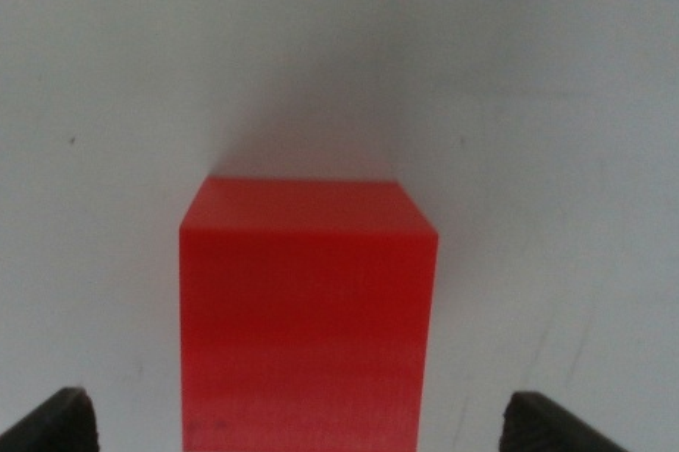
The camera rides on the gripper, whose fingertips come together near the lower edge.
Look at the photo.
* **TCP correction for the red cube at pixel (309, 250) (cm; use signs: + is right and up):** +0.3, +2.9
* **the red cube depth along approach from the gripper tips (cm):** 2.0
